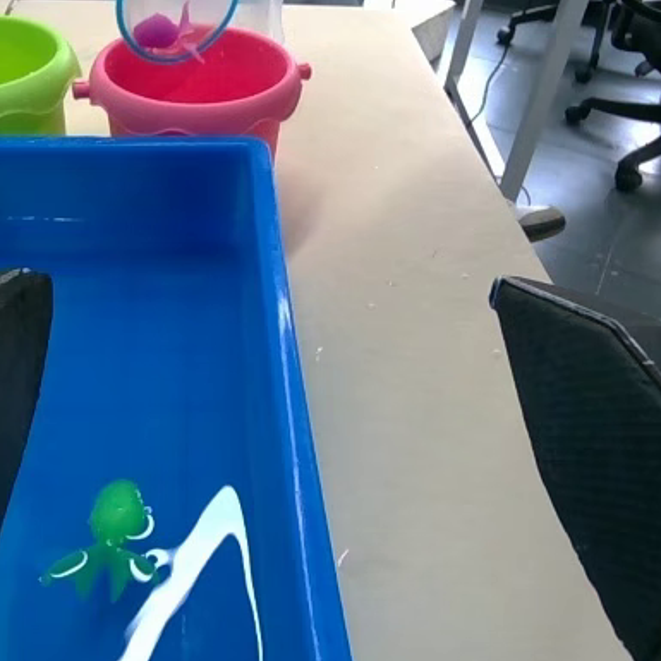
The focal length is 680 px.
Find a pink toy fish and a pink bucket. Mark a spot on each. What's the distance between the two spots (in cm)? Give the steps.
Pink toy fish: pixel (157, 33), depth ≈ 38.7 cm
Pink bucket: pixel (248, 81), depth ≈ 41.1 cm
Difference in the image plane ≈ 5.6 cm
Depth difference = 41.1 - 38.7 = 2.4 cm
Total distance = √(difference in the image plane² + depth difference²) = √(5.6² + 2.4²) = 6.1 cm
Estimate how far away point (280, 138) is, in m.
0.497
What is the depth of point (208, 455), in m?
0.263
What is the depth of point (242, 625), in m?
0.215
